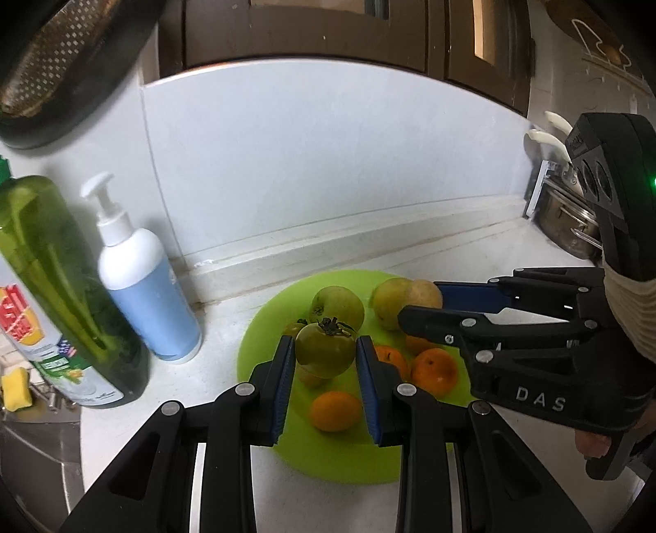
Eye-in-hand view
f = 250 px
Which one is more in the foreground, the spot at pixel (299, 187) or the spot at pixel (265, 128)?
spot at pixel (265, 128)
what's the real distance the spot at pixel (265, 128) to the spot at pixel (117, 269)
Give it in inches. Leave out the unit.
6.9
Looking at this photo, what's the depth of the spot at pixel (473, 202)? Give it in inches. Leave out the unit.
15.3
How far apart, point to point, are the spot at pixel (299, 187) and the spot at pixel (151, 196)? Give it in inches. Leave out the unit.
6.2
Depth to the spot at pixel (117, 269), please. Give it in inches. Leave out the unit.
5.2
